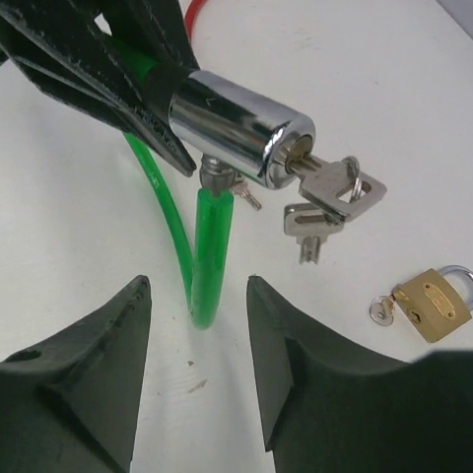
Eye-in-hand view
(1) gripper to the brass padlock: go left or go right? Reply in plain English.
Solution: Pretty sure it's right.
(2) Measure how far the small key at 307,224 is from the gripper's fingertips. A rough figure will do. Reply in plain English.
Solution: 2 inches in a straight line.
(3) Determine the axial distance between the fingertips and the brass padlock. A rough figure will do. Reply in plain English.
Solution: Approximately 3 inches.
